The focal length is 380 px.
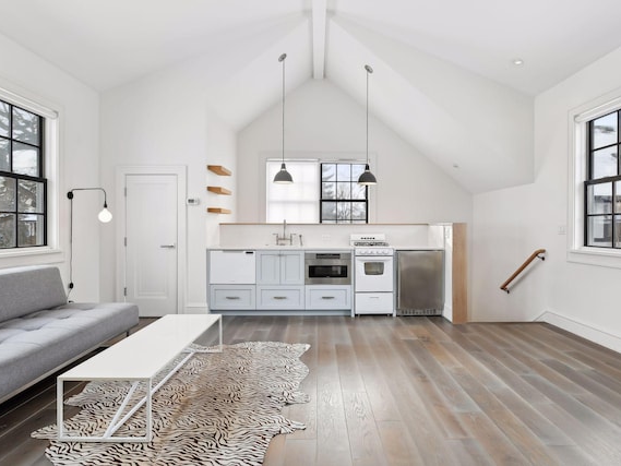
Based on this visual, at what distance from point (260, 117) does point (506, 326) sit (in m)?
4.70

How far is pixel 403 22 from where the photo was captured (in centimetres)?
421

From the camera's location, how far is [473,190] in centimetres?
614

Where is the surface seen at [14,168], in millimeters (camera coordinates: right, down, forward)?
(-2858, -623, 3812)

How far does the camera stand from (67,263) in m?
4.36

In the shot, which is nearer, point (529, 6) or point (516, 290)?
point (529, 6)

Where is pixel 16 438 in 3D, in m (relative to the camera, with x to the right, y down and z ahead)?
(-1.63, 1.14, 2.18)

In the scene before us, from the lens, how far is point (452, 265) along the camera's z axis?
478 cm

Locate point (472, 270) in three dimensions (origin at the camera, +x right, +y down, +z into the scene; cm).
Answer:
(266, 61, 624)

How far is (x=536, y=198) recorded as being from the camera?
4.73 metres

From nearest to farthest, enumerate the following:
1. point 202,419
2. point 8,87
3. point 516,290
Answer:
point 202,419
point 8,87
point 516,290

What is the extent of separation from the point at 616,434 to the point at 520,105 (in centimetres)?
393

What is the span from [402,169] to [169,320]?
4348 mm

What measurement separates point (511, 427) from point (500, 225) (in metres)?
3.88

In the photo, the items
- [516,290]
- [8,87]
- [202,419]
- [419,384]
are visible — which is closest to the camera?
[202,419]

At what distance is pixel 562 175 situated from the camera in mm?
4293

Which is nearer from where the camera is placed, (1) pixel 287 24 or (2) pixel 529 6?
(2) pixel 529 6

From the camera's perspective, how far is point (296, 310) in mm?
5184

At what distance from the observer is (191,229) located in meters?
4.95

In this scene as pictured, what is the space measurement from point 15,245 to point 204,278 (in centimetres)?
196

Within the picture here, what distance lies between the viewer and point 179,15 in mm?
3949

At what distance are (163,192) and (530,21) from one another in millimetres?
4417

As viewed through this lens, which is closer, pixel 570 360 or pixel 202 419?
pixel 202 419
